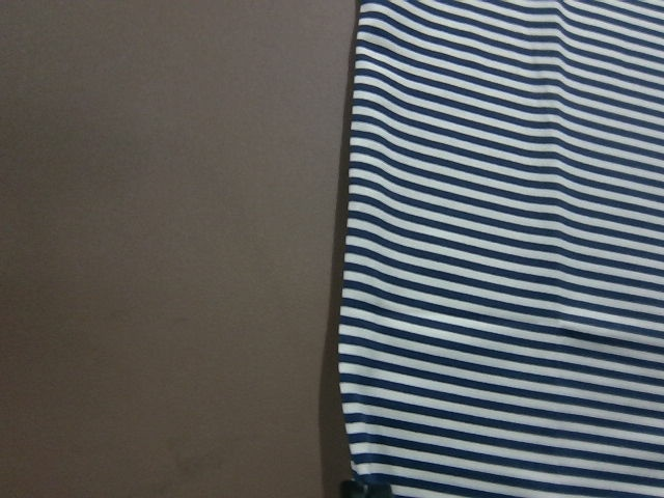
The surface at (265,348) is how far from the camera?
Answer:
0.178 meters.
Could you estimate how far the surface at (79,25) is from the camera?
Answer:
0.187 meters.
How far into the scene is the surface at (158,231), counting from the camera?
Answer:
0.179 meters.
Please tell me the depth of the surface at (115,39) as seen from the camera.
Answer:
0.188 meters.
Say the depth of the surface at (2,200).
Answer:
0.172 meters.
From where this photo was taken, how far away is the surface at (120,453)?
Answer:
0.165 meters.
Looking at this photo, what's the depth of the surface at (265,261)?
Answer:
0.183 meters.
